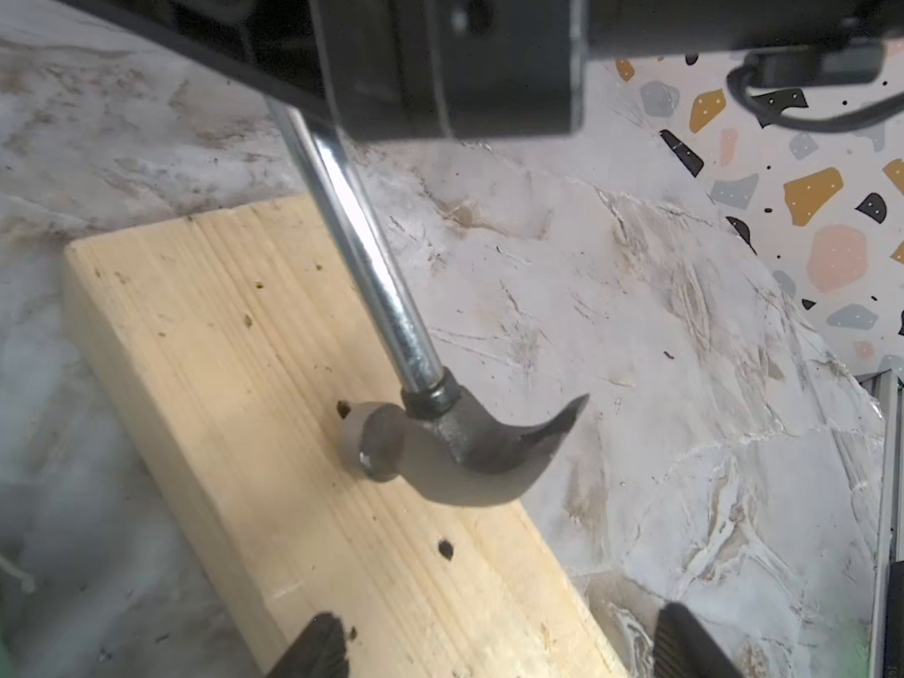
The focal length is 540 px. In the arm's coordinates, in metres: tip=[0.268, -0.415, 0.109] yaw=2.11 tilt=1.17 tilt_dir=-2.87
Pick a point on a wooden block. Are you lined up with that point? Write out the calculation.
Wooden block: pixel (218, 323)
Going straight down, the gripper lands at: (381, 667)
Error right in the image ≈ -0.059 m
Error up in the image ≈ 0.074 m
Image right, in the arm's axes = (cos(yaw), sin(yaw)) = (cos(2.11), sin(2.11)) = (-0.513, 0.858)
Image up, in the arm's axes = (-sin(yaw), cos(yaw)) = (-0.858, -0.513)
Move = error right × image right + error up × image up = -0.059 × (-0.513, 0.858) + 0.074 × (-0.858, -0.513) = (-0.033, -0.089) m
Goal = tip + move = (0.268, -0.415) + (-0.033, -0.089) = (0.235, -0.504) m
Length of the move = √((-0.033)² + (-0.089)²) = 0.095 m
Lined up (within 0.02 m)? 0.095 ≥ 0.02, so no
